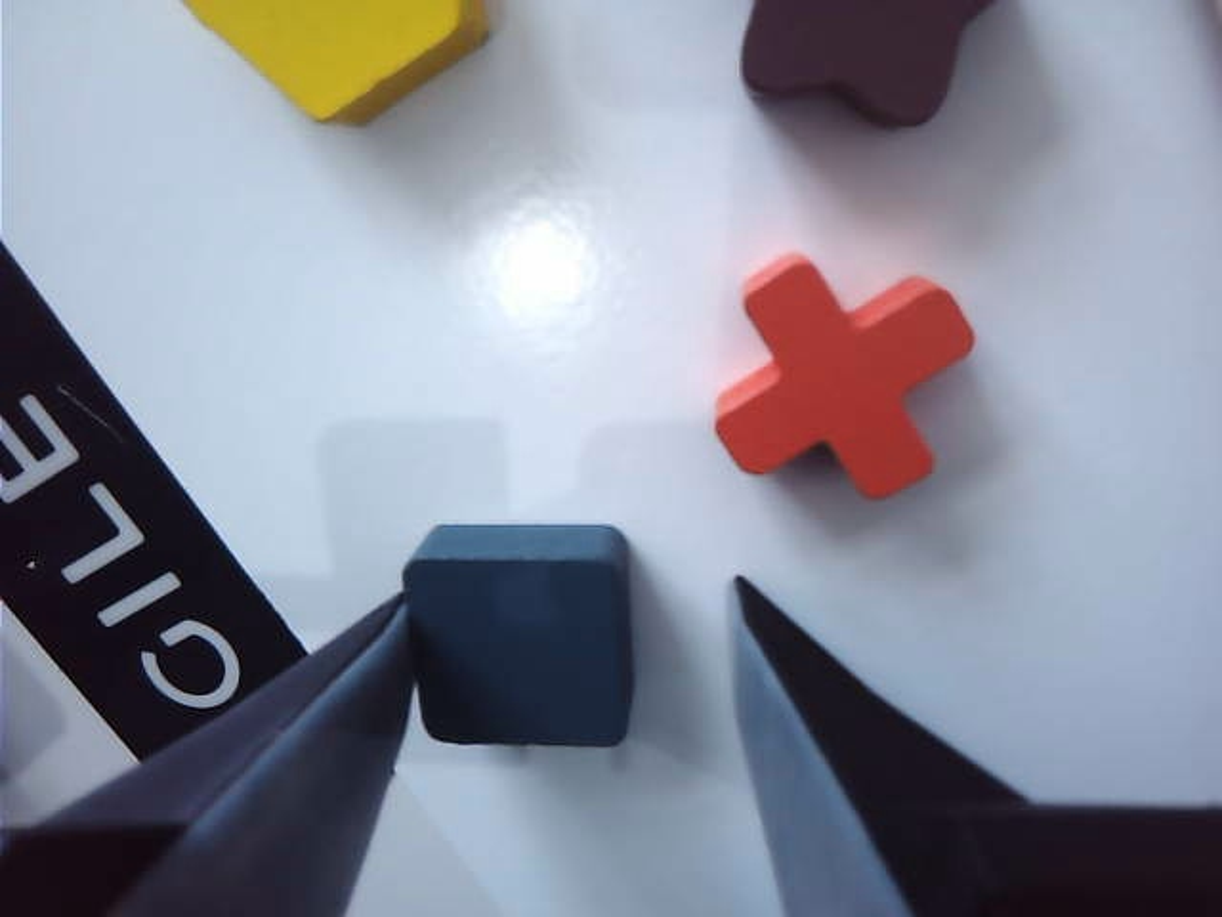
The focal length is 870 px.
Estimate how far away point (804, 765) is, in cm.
8.0
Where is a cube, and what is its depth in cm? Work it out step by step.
Pixel: (520, 606)
Endpoints: (413, 636), (629, 636)
Apparent span = 629 − 413 = 216 px
Actual span ≈ 2.9 cm
Distance from the camera = focal length × actual span ÷ apparent span = 870 × 2.9 ÷ 216 = 11.7 cm
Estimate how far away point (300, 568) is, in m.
0.14
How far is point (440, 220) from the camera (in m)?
0.12
